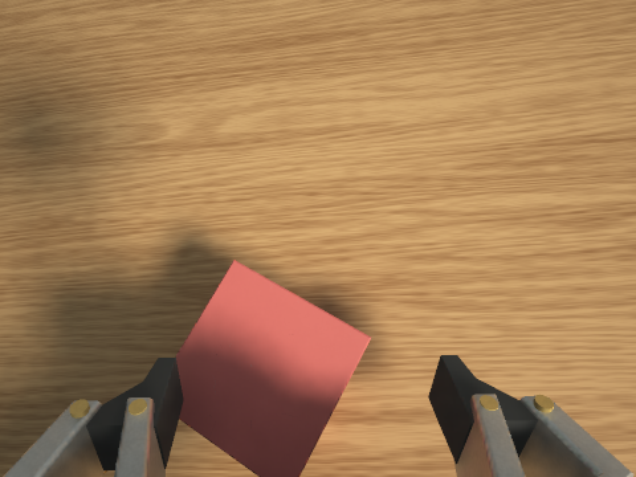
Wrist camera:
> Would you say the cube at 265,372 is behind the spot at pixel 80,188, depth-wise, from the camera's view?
no
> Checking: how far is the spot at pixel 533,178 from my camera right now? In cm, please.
19.9 centimeters
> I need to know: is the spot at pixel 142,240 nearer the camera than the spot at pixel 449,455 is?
no
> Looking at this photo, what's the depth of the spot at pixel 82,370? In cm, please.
18.6 centimeters
